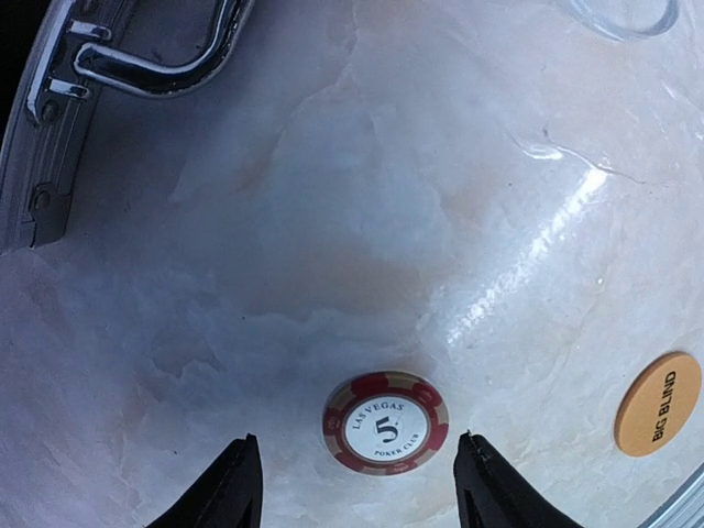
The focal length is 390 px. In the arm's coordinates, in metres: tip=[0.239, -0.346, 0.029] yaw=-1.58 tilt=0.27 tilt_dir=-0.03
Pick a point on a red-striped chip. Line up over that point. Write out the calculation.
Red-striped chip: at (385, 420)
Where the gripper would land: (357, 418)
Offset right in the picture: about 0.009 m
Offset up in the picture: about -0.002 m
Picture right, in the arm's axes = (cos(yaw), sin(yaw)) = (cos(-1.58), sin(-1.58)) = (-0.009, -1.000)
Picture up, in the arm's axes = (-sin(yaw), cos(yaw)) = (1.000, -0.009)
Move = offset right * picture right + offset up * picture up = 0.009 * (-0.009, -1.000) + (-0.002) * (1.000, -0.009) = (-0.002, -0.009) m
Goal = tip + move = (0.239, -0.346) + (-0.002, -0.009) = (0.237, -0.355) m
Length of the move = sqrt((-0.002)^2 + (-0.009)^2) = 0.009 m
Lined up before the move (within 0.02 m)? 0.009 < 0.02, so yes
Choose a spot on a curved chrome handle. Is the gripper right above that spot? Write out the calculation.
Curved chrome handle: at (121, 70)
Where the gripper would land: (357, 418)
Offset right in the picture: about -0.054 m
Offset up in the picture: about 0.100 m
Picture right, in the arm's axes = (cos(yaw), sin(yaw)) = (cos(-1.58), sin(-1.58)) = (-0.009, -1.000)
Picture up, in the arm's axes = (-sin(yaw), cos(yaw)) = (1.000, -0.009)
Move = offset right * picture right + offset up * picture up = -0.054 * (-0.009, -1.000) + 0.100 * (1.000, -0.009) = (0.100, 0.053) m
Goal = tip + move = (0.239, -0.346) + (0.100, 0.053) = (0.339, -0.293) m
Length of the move = sqrt(0.100^2 + 0.053^2) = 0.113 m
Lined up (within 0.02 m)? 0.113 >= 0.02, so no
